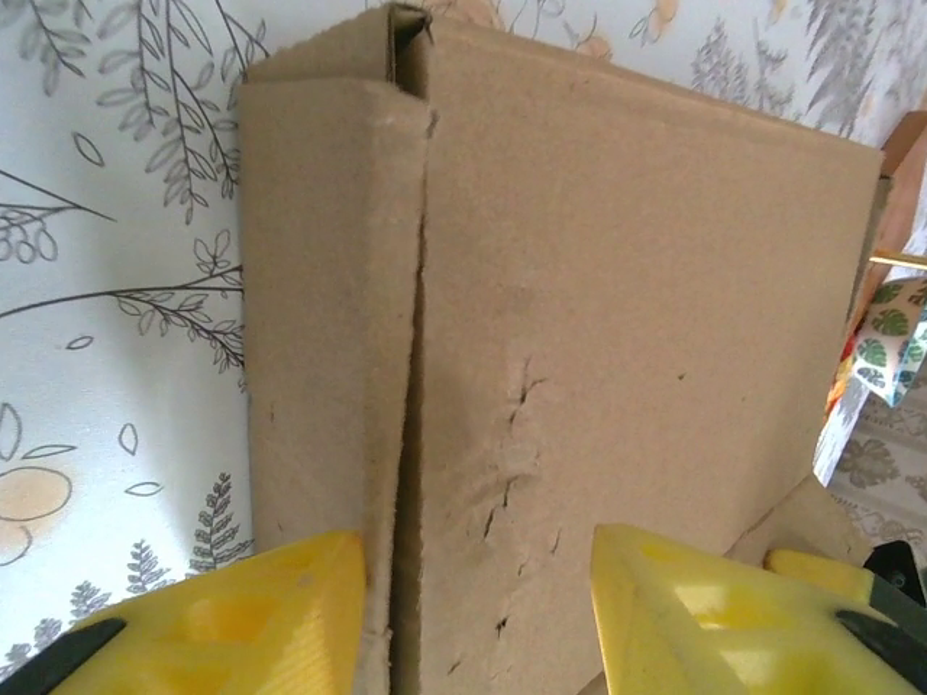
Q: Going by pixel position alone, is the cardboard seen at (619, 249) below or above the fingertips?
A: above
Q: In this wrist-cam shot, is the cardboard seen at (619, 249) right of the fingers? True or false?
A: true
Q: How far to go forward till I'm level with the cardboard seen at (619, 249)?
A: 4.6 cm
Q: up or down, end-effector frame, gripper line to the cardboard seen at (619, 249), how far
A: 3.9 cm up
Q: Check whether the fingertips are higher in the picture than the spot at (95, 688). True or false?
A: true
